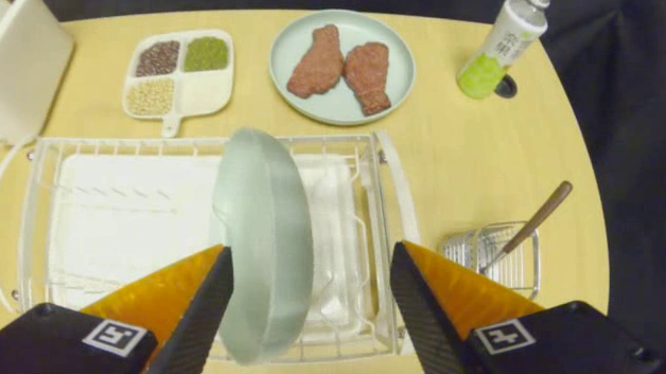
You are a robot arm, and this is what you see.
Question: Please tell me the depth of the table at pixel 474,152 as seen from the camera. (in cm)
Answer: About 44.9 centimetres.

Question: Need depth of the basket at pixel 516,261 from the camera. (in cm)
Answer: About 40.2 centimetres.

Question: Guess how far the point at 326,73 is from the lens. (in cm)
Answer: About 44.2 centimetres.

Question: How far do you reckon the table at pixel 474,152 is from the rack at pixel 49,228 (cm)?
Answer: About 58.8 centimetres.

